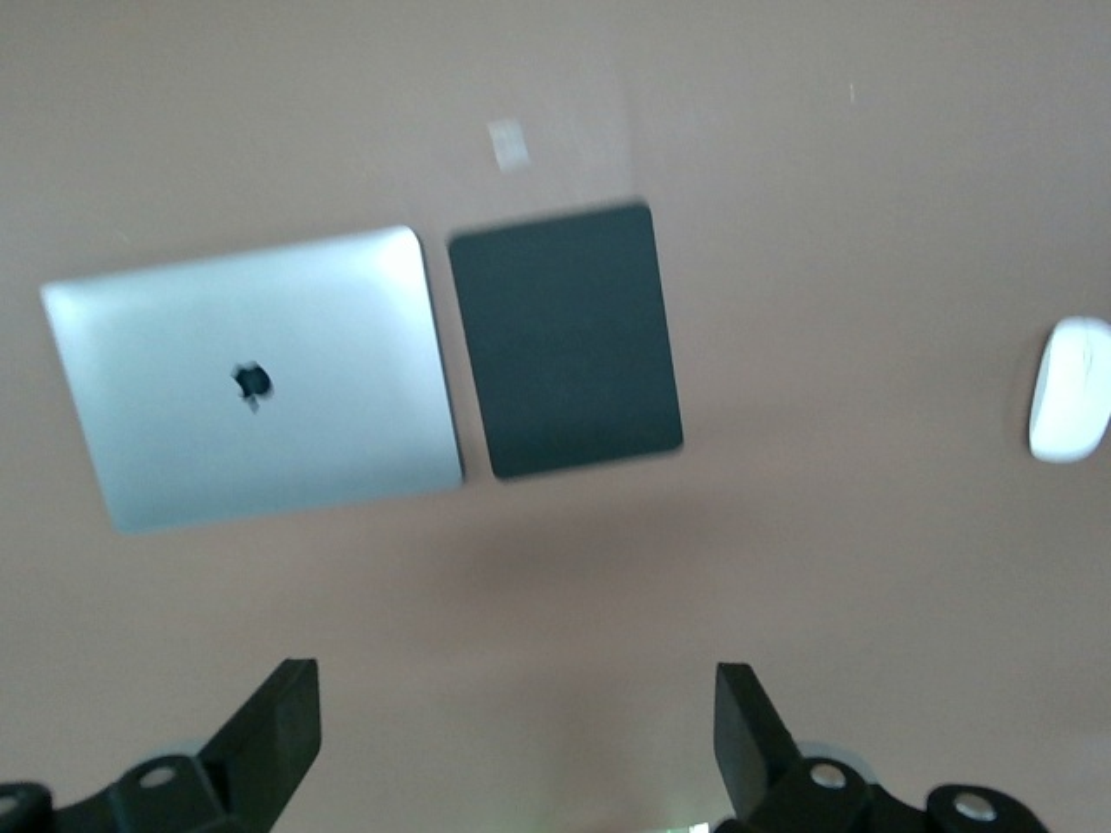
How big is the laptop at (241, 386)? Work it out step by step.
Real size ≈ 30.7 cm
Endpoints: (79, 414), (440, 354)
Size in the image = sqrt((440 - 79)^2 + (414 - 354)^2) = 366 px
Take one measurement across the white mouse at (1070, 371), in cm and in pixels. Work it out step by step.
Real size ≈ 12.0 cm
Endpoints: (1070, 318), (1070, 460)
Size in the image = 460 - 318 = 142 px
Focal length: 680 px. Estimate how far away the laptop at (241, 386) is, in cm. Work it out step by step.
Distance from the camera = focal length * real size / size in the image = 680 * 30.7 / 366 = 57.0 cm
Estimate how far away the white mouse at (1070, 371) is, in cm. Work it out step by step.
Distance from the camera = focal length * real size / size in the image = 680 * 12.0 / 142 = 57.5 cm
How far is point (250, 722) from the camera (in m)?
0.122
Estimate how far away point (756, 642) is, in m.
0.611
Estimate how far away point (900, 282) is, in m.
0.543
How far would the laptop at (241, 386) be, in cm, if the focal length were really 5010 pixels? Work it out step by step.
Distance from the camera = focal length * real size / size in the image = 5010 * 30.7 / 366 = 420.2 cm
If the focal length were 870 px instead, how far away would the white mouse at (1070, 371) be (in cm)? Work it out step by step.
Distance from the camera = focal length * real size / size in the image = 870 * 12.0 / 142 = 73.5 cm
